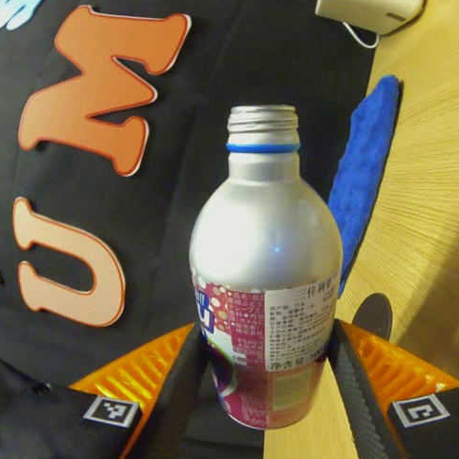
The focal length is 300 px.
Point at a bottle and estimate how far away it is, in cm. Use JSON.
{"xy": [263, 238], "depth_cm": 9.2}
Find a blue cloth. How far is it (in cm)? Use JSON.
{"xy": [372, 120], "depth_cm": 39.1}
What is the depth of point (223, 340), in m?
0.103
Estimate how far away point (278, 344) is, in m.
0.098
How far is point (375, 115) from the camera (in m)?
0.386
